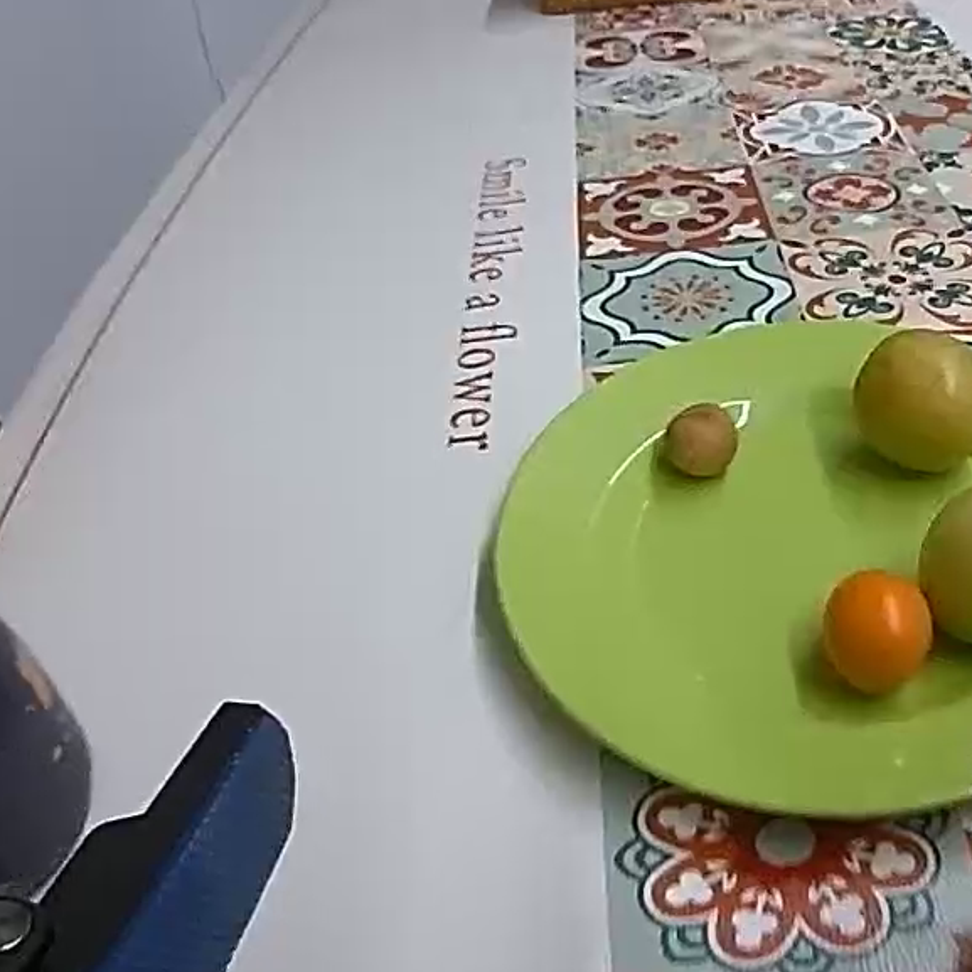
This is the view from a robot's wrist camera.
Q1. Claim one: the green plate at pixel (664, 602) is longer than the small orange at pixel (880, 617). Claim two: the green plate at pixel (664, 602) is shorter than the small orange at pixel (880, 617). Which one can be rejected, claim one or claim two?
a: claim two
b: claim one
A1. a

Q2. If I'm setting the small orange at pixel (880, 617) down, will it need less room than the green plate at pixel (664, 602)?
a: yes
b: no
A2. a

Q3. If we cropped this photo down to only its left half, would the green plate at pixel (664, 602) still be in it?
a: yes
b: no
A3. b

